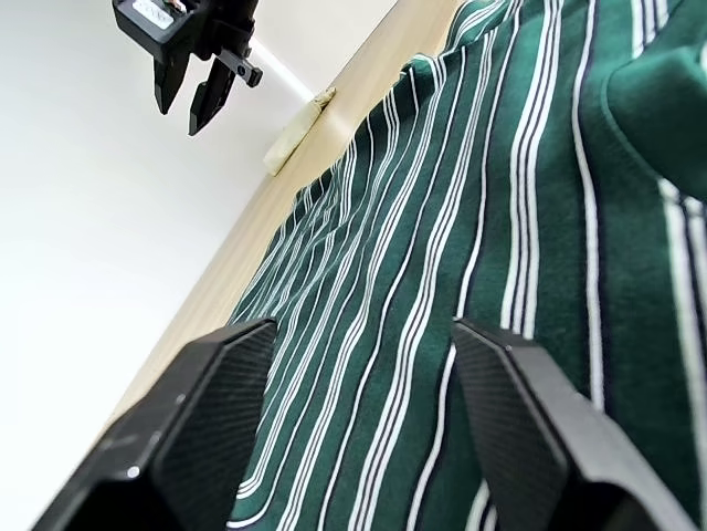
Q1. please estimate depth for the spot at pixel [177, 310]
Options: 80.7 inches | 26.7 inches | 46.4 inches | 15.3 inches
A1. 26.7 inches

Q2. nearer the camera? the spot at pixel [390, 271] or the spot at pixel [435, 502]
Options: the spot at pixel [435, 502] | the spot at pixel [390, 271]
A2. the spot at pixel [435, 502]

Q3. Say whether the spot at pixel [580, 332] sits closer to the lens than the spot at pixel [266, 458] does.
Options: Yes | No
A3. Yes

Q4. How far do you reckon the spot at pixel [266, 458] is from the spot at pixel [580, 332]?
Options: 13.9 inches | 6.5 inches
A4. 6.5 inches

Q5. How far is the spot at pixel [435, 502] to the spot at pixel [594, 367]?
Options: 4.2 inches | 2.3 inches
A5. 2.3 inches

